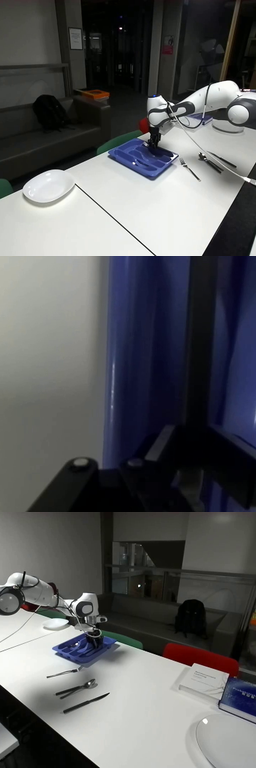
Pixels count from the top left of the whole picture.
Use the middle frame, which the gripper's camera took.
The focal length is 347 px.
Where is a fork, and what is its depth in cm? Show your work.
Pixel: (203, 324)
Endpoints: (185, 323), (213, 324)
Size in pixels = √((213 - 185)² + (324 - 323)²) = 28 px
Real size ≈ 1.2 cm
Distance = focal length × real size / size in pixels = 347 × 1.2 / 28 = 14.9 cm
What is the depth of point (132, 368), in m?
0.19
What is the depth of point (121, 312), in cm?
17.5
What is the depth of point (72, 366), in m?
0.21
